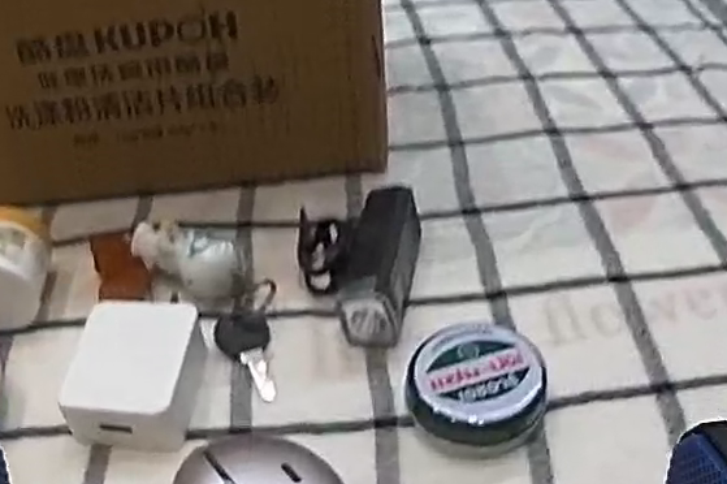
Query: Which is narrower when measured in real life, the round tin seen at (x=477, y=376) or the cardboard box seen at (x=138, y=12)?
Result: the round tin
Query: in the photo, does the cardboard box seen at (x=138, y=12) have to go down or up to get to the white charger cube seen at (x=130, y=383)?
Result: down
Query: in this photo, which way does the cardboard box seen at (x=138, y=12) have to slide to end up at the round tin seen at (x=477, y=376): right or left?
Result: right
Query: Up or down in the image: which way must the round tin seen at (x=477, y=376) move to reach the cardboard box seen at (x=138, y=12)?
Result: up
